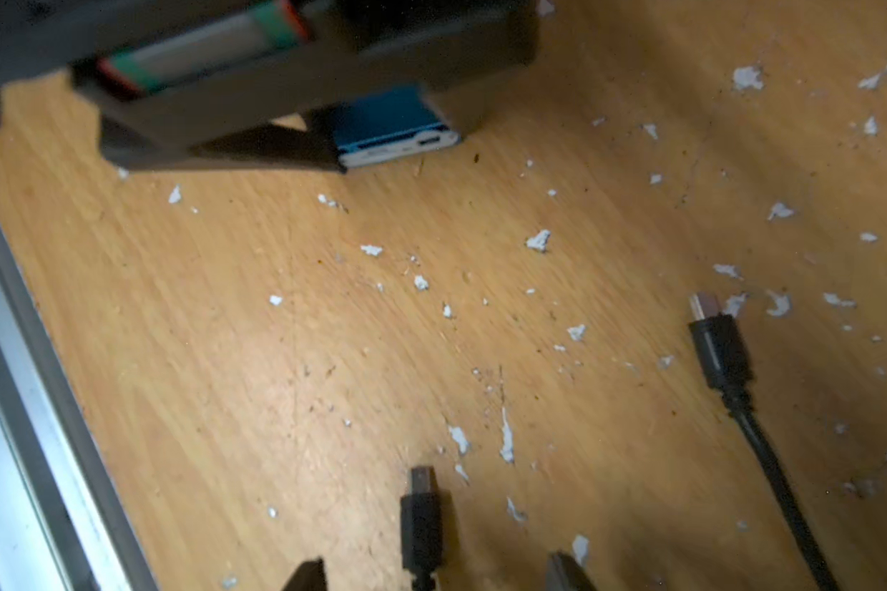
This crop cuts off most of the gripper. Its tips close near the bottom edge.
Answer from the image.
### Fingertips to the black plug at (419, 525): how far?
approx. 3.8 centimeters

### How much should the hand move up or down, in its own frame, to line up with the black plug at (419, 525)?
down: 2.1 centimeters

